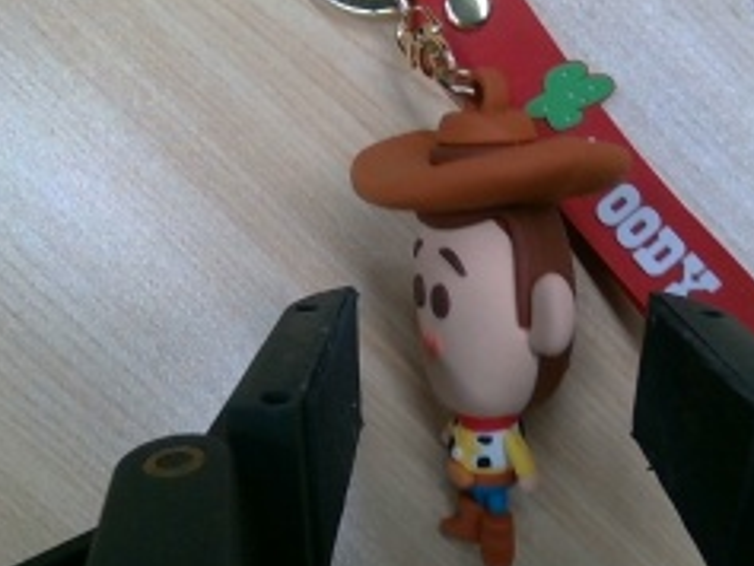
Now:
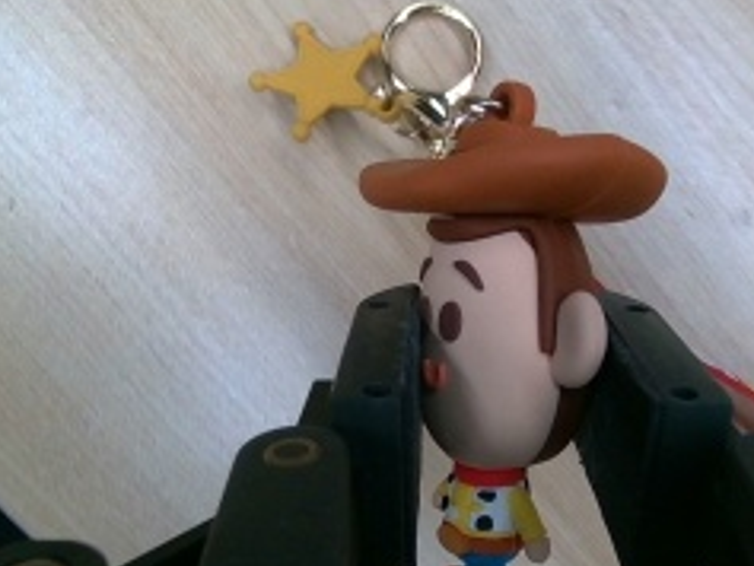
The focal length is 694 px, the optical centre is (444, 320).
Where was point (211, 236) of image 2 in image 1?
[32, 123]
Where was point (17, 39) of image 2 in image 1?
out of view
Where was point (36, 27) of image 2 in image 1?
out of view
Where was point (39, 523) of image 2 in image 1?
out of view
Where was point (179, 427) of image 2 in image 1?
[20, 389]
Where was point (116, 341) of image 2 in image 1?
out of view
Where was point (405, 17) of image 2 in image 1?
out of view
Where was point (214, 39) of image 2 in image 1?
out of view
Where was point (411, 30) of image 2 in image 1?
out of view
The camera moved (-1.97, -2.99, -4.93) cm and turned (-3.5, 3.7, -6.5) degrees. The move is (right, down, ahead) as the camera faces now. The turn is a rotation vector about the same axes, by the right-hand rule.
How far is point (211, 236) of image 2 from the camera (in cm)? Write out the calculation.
Match in image 1: (32, 123)
Lens distortion: small
With the camera's turn undone = (32, 123) rotated by (3.5, -3.7, 6.5) degrees = (-12, 16)
Disparity in x = -12 - 211 = -223 px
Pixels from centre = -12 - 444 = -456 px
Depth = (focal length * move right - pixels from centre * move ahead) / disparity = (694 * (-1.97) - (-456) * (-4.93)) / (-223) = (-1367.18 - 2248.08) / (-223) = -3615.26 / (-223) = 16.2 cm
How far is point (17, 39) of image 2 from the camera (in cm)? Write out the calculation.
Match in image 1: out of view, so can't triangulate
Depth ~ 15.2 cm
